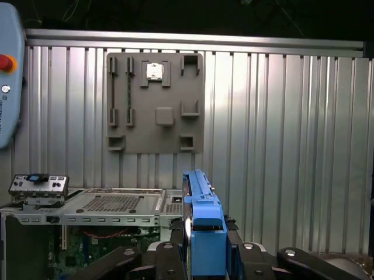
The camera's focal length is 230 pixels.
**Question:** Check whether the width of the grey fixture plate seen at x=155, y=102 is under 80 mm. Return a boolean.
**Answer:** False

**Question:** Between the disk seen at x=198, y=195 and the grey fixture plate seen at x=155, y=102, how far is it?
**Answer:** 359 mm.

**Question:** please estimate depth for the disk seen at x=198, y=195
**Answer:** 169 mm.

